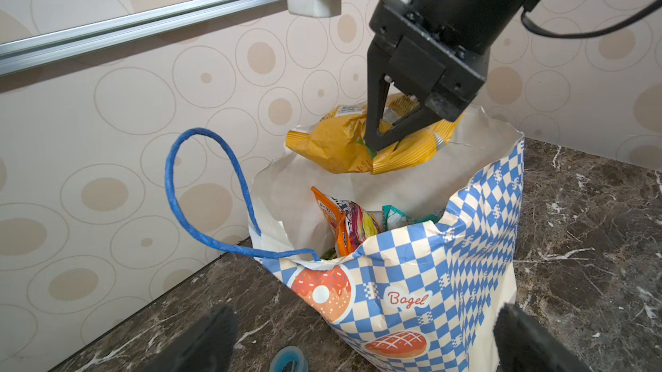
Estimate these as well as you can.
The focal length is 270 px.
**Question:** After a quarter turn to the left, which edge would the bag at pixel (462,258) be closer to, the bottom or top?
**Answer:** top

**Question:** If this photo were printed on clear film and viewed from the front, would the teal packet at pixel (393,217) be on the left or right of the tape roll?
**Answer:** right

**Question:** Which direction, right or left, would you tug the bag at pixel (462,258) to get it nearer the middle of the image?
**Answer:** left

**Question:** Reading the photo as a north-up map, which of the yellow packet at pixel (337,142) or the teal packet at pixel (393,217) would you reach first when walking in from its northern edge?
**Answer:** the yellow packet

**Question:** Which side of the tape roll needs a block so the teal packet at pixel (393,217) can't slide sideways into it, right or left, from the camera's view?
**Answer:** right

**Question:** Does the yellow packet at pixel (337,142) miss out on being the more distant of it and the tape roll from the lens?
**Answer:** yes

